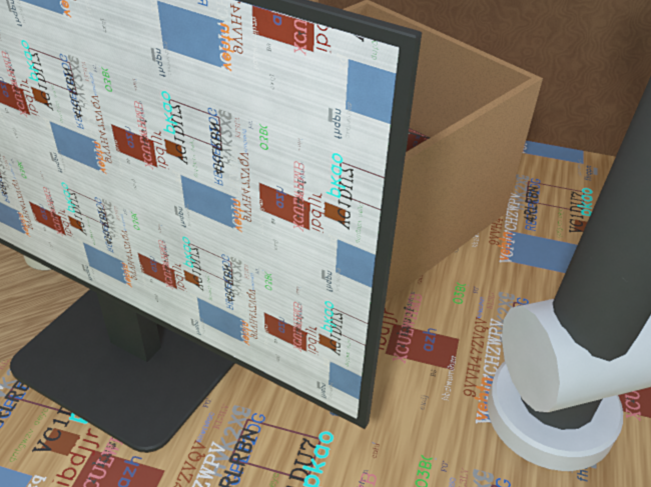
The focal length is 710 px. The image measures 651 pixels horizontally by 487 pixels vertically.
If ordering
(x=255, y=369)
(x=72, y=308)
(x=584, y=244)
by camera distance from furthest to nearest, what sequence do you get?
1. (x=72, y=308)
2. (x=255, y=369)
3. (x=584, y=244)

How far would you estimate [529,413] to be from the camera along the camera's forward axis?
739 millimetres

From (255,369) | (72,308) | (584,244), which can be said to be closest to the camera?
(584,244)

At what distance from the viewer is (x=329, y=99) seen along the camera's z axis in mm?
428

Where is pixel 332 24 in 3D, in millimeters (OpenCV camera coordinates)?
(4, -123, 396)

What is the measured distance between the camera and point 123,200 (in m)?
0.608

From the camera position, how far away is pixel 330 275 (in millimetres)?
526

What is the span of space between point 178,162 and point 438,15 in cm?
86.1

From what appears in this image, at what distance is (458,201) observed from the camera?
0.892 meters

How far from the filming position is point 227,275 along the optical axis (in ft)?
1.952

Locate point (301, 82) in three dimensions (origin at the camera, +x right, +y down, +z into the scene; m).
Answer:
(-0.014, -0.098, 0.431)

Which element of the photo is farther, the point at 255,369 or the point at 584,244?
the point at 255,369

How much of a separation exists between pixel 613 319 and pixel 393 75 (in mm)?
335

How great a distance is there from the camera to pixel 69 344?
0.815 m

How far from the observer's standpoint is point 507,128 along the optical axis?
0.884 m

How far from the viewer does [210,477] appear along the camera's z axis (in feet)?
2.332

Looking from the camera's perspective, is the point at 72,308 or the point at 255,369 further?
the point at 72,308

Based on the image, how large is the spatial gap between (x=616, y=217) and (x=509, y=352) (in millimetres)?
222

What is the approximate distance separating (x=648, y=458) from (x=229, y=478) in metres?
0.438

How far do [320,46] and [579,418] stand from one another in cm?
49.5

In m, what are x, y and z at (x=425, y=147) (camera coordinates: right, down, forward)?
(0.107, -0.104, 0.764)

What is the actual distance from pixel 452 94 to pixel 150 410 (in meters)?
0.581
